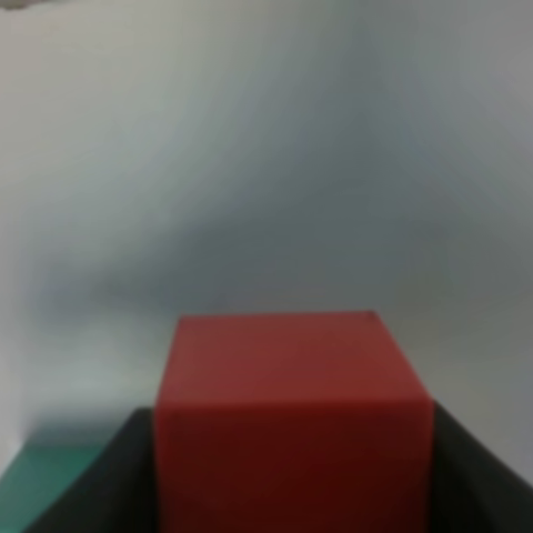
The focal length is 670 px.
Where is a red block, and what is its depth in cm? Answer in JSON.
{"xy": [294, 416], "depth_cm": 9.8}
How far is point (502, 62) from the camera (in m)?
0.160
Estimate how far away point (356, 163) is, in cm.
16.4
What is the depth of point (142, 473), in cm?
10.5
